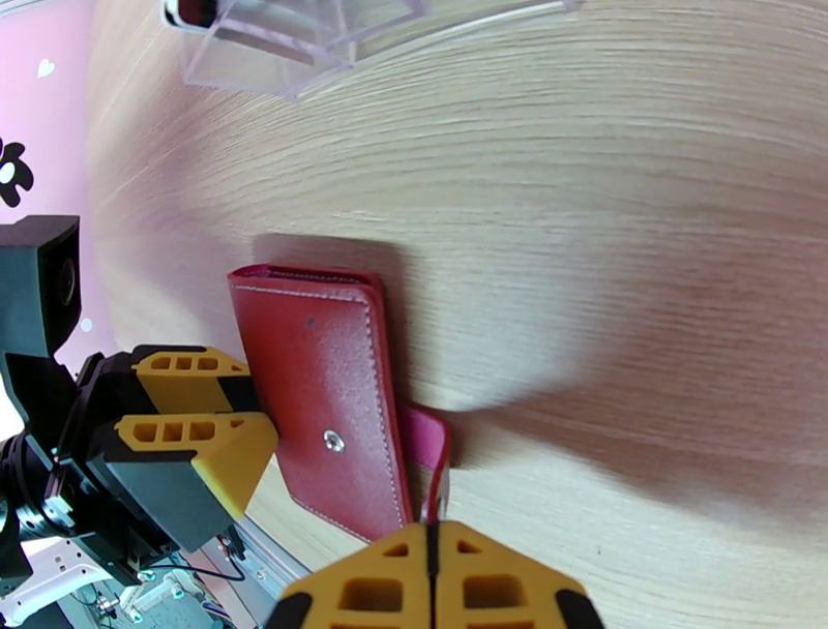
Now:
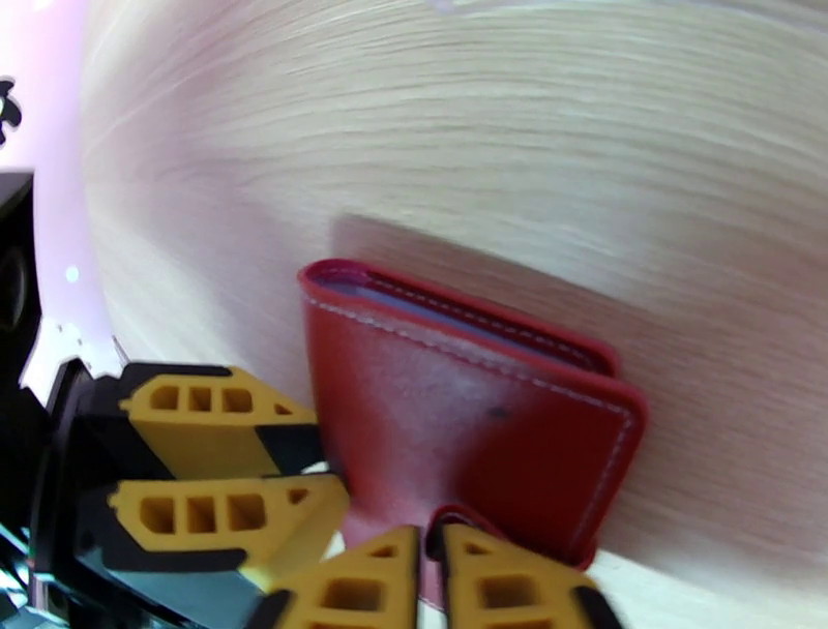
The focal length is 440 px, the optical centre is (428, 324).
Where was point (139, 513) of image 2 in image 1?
[132, 431]
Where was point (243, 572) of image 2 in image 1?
[193, 463]
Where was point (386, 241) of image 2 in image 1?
[285, 243]
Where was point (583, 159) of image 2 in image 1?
[359, 170]
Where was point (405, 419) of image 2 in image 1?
[293, 348]
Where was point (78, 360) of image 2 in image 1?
[100, 354]
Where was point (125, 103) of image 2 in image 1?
[128, 169]
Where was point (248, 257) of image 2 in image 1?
[218, 274]
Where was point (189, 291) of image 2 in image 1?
[183, 313]
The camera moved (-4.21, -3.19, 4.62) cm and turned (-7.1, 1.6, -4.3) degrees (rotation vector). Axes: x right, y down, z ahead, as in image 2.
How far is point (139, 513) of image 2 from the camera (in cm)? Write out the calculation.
In image 1: (132, 431)
Lens distortion: too large to triangulate
Depth ≈ 7.9 cm
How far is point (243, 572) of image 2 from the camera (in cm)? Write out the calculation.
In image 1: (193, 463)
Lens distortion: too large to triangulate
Depth ≈ 7.8 cm
